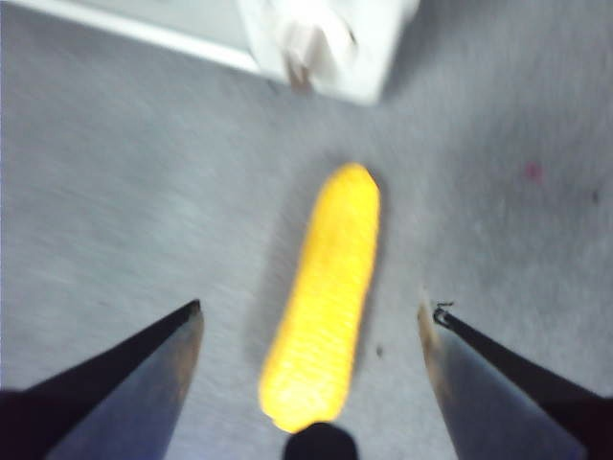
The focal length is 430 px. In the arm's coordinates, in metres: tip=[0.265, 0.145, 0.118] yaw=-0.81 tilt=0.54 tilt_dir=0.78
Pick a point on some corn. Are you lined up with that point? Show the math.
Corn: pixel (325, 298)
Going straight down, the gripper lands at: (314, 309)
Error right in the image ≈ 0.005 m
Error up in the image ≈ 0.005 m
Image right, in the arm's axes = (cos(yaw), sin(yaw)) = (cos(-0.81), sin(-0.81)) = (0.689, -0.724)
Image up, in the arm's axes = (-sin(yaw), cos(yaw)) = (0.724, 0.689)
Move = error right * image right + error up * image up = 0.005 * (0.689, -0.724) + 0.005 * (0.724, 0.689) = (0.007, 0.000) m
New position = tip + move = (0.265, 0.145) + (0.007, 0.000) = (0.272, 0.145) m
Length of the move = sqrt(0.007^2 + 0.000^2) = 0.007 m
Lined up (within 0.02 m)? 0.007 < 0.02, so yes
